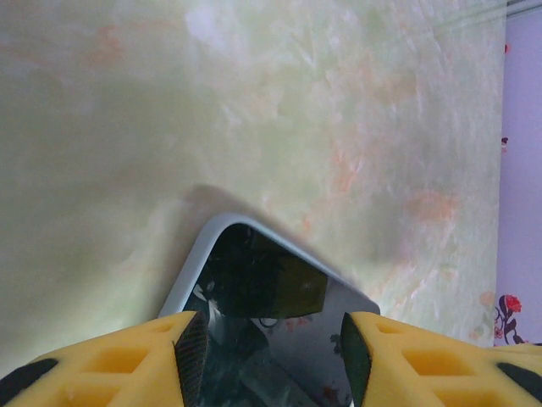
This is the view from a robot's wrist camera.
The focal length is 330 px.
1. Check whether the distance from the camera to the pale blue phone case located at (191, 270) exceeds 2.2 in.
yes
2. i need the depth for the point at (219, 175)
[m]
0.140 m from the camera.
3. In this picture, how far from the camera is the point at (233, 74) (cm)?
Estimated at 14.4 cm.
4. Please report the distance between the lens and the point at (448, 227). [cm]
The depth is 37.2 cm.
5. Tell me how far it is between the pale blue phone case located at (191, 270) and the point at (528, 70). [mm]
Close to 720 mm.
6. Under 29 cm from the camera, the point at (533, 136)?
no
